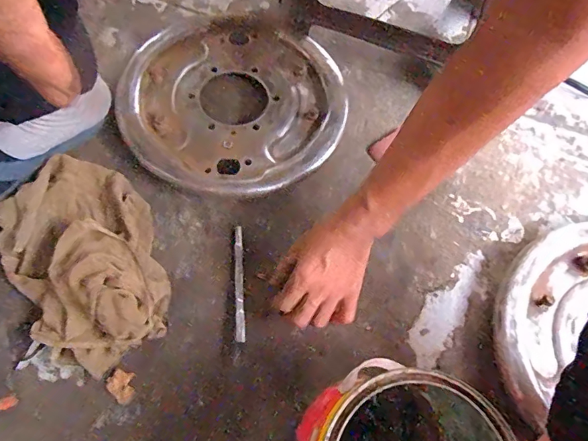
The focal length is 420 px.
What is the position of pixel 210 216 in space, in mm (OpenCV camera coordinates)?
(-107, -6, 538)

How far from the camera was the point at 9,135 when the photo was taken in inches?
18.21

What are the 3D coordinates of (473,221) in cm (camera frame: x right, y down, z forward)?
(23.4, 0.1, 57.0)

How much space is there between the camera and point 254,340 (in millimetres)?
476

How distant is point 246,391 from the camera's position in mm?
463

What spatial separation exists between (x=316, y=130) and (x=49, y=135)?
327 mm

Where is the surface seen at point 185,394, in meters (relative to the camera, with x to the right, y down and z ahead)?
(-0.118, 0.188, 0.452)

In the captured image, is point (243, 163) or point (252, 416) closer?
point (252, 416)

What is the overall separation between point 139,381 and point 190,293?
0.108 m

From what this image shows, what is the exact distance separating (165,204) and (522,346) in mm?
447

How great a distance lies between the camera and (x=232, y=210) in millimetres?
541

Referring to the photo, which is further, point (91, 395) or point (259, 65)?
point (259, 65)

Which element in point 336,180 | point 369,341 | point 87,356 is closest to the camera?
point 87,356

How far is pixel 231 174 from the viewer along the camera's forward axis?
1.701 ft

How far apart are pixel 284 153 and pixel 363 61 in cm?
23.1

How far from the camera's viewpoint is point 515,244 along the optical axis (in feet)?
1.834

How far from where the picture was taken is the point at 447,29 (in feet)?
2.324

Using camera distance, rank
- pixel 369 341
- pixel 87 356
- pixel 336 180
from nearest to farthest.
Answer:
pixel 87 356, pixel 369 341, pixel 336 180

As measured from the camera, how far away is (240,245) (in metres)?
0.517

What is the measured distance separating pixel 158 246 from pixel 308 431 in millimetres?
271

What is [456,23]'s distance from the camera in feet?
2.321

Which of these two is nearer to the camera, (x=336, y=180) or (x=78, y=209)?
(x=78, y=209)

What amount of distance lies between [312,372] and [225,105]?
14.09 inches
